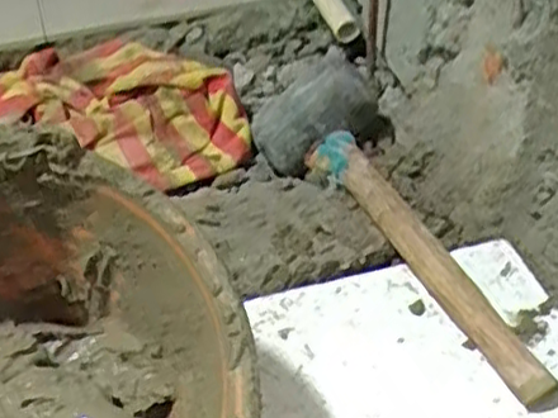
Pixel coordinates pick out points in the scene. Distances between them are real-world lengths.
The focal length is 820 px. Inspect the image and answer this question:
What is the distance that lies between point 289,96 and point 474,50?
14.0 centimetres

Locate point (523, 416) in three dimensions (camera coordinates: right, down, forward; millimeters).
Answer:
(145, 123, 492)

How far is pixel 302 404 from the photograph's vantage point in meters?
0.503

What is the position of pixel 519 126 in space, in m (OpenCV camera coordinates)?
(0.161, -0.056, 0.555)

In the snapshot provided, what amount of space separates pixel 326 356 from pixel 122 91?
29.7cm

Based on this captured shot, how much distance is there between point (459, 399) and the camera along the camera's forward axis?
50.1 centimetres

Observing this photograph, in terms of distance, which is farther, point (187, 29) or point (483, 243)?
point (187, 29)

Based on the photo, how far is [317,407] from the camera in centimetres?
50.2

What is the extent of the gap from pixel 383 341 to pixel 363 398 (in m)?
0.047

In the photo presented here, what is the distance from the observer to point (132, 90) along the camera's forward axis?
2.245ft

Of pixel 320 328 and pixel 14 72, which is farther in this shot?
pixel 14 72

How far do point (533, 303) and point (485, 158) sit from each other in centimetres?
11.8

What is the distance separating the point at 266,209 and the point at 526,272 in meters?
0.191

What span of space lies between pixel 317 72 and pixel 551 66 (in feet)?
0.615

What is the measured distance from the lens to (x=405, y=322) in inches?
21.60

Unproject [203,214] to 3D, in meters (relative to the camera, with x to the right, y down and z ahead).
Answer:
(-0.057, 0.004, 0.612)

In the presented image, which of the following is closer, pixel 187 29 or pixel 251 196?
pixel 251 196

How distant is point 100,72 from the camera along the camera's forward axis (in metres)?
0.692

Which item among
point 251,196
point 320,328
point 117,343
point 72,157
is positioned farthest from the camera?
point 251,196

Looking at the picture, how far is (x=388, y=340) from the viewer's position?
53.9cm

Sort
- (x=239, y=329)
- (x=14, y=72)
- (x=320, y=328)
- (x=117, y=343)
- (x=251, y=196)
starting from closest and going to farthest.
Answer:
(x=239, y=329) → (x=117, y=343) → (x=320, y=328) → (x=251, y=196) → (x=14, y=72)

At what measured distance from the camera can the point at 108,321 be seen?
473 millimetres

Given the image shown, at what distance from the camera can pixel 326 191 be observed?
61.7cm
